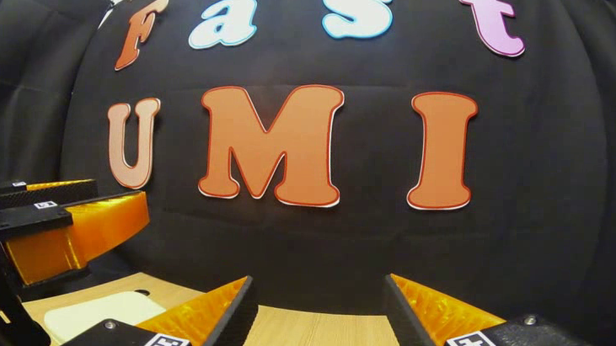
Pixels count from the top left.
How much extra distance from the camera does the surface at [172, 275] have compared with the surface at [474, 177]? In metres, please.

approximately 0.212 meters

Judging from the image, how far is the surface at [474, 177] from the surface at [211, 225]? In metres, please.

approximately 0.677 meters

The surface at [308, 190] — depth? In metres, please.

approximately 0.620 meters

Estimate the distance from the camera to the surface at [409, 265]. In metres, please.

approximately 0.612 meters

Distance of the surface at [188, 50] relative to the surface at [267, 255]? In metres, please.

approximately 0.709 meters

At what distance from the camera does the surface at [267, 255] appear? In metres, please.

approximately 0.676 meters

